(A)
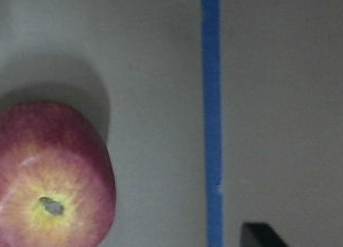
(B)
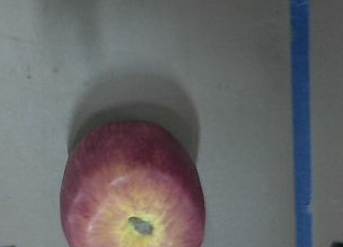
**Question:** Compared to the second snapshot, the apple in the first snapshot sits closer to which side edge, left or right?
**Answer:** left

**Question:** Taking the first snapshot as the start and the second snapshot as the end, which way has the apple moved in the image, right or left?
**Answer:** right

